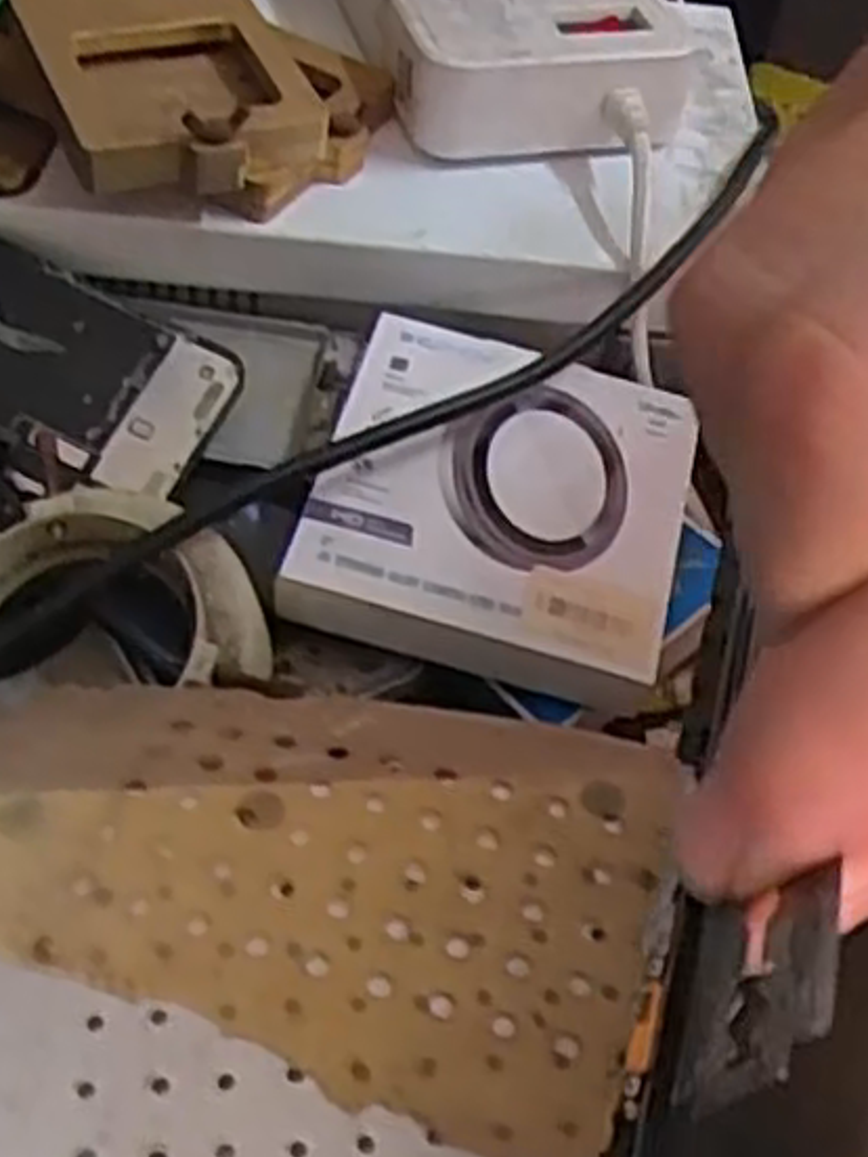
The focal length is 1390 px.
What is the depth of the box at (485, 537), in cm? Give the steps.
Endpoints: (310, 488), (672, 591)
Real span ≈ 11.0 cm
Span in the image = sqrt((672 - 310)^2 + (591 - 488)^2) = 376 px
Depth = focal length * real span / span in the image = 1390 * 11.0 / 376 = 40.7 cm
